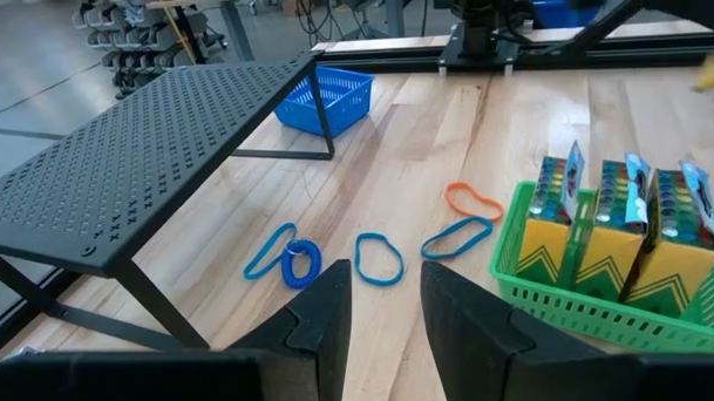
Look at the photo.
Prompt: How far forward, along the gripper's axis, is the green basket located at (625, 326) from the tips of the jaws?
Response: 10.9 cm

Prompt: How far forward, along the gripper's axis, is the small green-and-yellow crayon box located at (552, 210) from the tips of the jaws?
Response: 13.1 cm

Prompt: Is it a move to the right to line the TCP up with the green basket? (Y/N)
Response: Y

Prompt: What's the vertical misalignment between the gripper heading and the green basket, seen in the wrist cam?
Response: 9.7 cm down

Prompt: Estimate the left/right move needed to align the gripper with the small green-and-yellow crayon box located at (552, 210).
Response: 11.6 cm right

